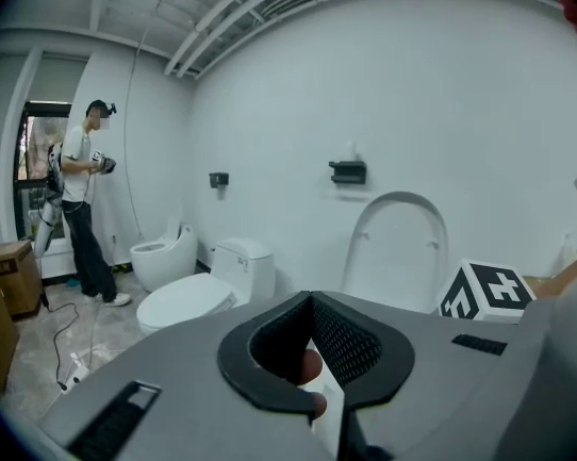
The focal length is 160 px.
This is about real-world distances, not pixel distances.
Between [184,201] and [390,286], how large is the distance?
89.28 inches

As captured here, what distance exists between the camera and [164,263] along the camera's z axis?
1226 millimetres

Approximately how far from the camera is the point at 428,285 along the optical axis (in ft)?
1.46

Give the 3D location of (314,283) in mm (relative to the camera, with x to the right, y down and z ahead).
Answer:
(158, 335, 982)

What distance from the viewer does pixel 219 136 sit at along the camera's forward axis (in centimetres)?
129.6

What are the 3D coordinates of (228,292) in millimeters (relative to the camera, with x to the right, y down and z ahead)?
(-297, 305, 763)

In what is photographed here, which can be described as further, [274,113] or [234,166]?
[234,166]

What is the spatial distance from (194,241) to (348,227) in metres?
1.42

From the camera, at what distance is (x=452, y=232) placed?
51.1cm

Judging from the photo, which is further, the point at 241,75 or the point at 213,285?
the point at 241,75

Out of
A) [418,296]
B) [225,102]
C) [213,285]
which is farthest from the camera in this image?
[225,102]

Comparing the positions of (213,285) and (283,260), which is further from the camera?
(283,260)

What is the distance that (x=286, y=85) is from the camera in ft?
2.72

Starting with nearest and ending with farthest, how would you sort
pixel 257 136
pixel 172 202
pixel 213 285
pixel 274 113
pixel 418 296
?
pixel 418 296 → pixel 213 285 → pixel 274 113 → pixel 257 136 → pixel 172 202

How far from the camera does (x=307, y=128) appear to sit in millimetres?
818

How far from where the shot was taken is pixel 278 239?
108.0cm

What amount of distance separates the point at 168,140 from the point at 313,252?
6.877ft

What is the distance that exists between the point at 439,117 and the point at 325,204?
2.387ft

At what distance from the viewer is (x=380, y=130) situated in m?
0.61

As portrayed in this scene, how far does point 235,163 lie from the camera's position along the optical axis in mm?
1213

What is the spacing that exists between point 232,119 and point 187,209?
1240 mm

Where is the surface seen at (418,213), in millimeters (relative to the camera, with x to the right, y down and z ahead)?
(465, -51, 466)

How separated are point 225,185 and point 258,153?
1.506 feet
